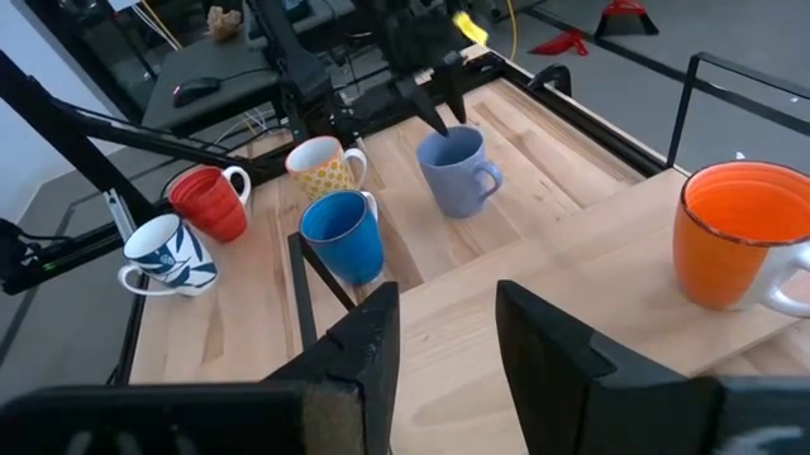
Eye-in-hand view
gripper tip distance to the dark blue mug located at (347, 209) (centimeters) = 43
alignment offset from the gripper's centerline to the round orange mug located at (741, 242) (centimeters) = right: 21; down: 5
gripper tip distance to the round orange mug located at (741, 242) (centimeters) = 27
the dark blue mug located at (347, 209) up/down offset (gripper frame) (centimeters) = down: 10
